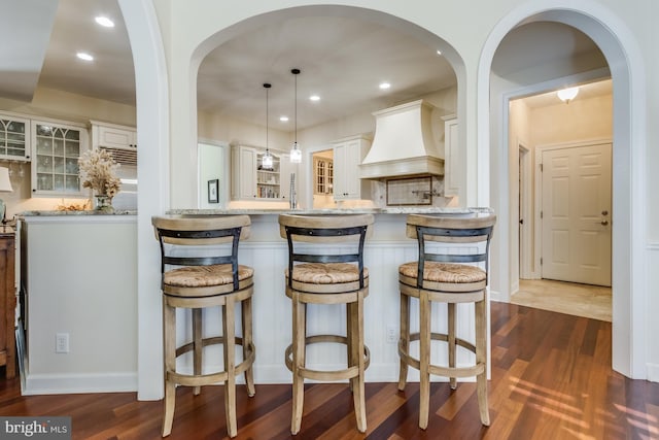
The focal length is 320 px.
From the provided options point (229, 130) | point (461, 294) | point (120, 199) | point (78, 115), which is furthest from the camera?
point (229, 130)

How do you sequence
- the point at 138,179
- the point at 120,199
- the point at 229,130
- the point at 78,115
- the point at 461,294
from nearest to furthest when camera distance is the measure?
1. the point at 461,294
2. the point at 138,179
3. the point at 120,199
4. the point at 78,115
5. the point at 229,130

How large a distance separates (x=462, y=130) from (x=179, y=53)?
186 centimetres

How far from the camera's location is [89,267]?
1.99 m

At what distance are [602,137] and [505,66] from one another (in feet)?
7.47

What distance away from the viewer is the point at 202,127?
5461mm

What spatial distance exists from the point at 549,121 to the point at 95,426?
20.6 feet

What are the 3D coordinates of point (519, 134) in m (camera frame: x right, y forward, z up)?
(2.69, 4.59, 1.21)

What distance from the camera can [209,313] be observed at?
6.79ft

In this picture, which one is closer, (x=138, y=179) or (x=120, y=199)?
(x=138, y=179)

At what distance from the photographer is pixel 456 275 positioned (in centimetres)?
161

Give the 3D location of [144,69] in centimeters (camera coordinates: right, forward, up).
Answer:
(-107, 187, 87)

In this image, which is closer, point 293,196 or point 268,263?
point 268,263

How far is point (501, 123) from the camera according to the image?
12.2 ft

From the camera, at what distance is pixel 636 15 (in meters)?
2.11

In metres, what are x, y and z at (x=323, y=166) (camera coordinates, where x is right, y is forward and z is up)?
(-0.12, 6.94, 1.15)

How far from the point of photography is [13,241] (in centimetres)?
209

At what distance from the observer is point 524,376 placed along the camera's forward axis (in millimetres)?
2141

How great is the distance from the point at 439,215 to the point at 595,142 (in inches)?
164

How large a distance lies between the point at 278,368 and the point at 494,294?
286 cm

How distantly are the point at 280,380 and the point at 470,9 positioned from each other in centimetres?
266

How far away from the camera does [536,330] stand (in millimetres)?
2939

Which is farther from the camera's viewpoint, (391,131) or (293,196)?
(391,131)
